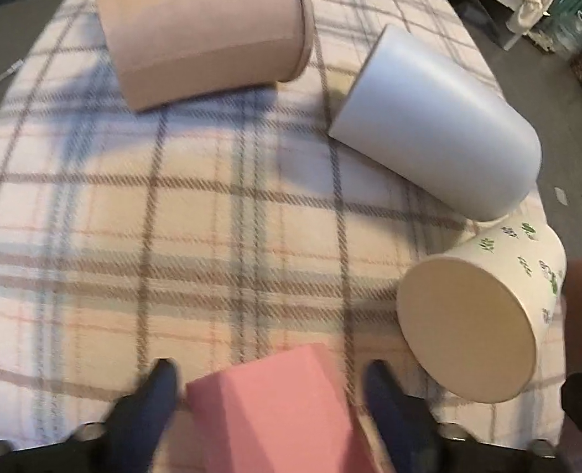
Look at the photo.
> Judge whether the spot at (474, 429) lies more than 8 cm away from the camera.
yes
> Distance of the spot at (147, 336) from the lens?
Looking through the camera, the spot at (147, 336) is about 13.1 cm away.
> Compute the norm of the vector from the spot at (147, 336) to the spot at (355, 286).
A string stretched from the spot at (147, 336) to the spot at (355, 286) would measure 9.8 cm.
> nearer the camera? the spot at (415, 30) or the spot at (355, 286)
Looking at the spot at (415, 30) and the spot at (355, 286), what sits nearer the lens is the spot at (355, 286).
